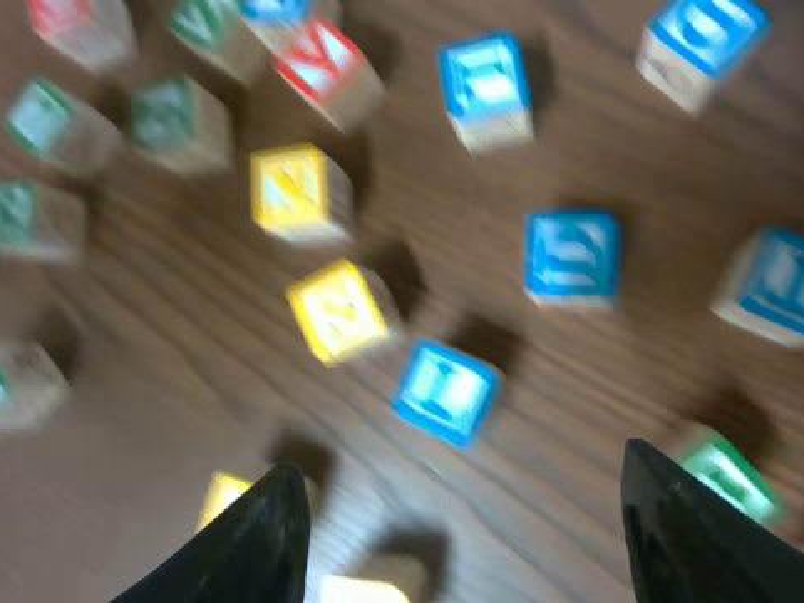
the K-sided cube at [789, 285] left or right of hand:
right
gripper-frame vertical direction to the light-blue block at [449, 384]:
down
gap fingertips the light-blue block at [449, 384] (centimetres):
10
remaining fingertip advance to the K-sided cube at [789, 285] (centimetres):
9
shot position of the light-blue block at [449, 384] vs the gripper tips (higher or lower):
higher
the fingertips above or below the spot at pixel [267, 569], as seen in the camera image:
above
